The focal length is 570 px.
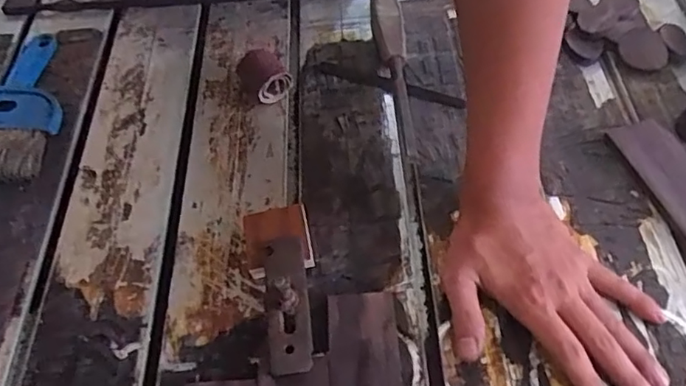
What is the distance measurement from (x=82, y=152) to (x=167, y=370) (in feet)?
0.782

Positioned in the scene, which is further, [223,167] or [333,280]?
[223,167]

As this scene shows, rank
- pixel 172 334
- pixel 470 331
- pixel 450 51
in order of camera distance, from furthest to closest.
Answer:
pixel 450 51
pixel 172 334
pixel 470 331

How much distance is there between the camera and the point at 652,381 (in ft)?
1.208

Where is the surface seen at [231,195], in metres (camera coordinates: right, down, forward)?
(-0.095, 0.002, 0.486)

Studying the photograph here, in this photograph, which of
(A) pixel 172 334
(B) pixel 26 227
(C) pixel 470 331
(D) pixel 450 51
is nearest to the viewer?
(C) pixel 470 331

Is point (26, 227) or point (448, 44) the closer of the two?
point (26, 227)

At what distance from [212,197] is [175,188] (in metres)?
0.038

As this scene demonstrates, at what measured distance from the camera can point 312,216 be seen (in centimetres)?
46.4

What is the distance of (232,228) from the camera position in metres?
0.467

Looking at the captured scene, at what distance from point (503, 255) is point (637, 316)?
105 mm

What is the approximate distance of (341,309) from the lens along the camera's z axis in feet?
1.340

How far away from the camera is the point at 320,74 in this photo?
0.556 metres

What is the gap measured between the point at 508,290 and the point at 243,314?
7.57 inches

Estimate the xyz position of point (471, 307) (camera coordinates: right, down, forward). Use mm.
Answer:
(87, 78, 385)

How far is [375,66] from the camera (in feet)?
1.830

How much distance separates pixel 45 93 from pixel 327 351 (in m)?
0.382

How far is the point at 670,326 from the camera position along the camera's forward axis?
15.63 inches

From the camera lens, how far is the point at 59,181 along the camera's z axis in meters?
0.506

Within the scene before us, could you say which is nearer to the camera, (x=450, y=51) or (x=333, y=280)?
(x=333, y=280)

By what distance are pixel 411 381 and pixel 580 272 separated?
141 millimetres

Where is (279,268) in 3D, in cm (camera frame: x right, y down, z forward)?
(-4.7, 5.5, 41.5)

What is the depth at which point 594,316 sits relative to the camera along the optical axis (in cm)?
38.0
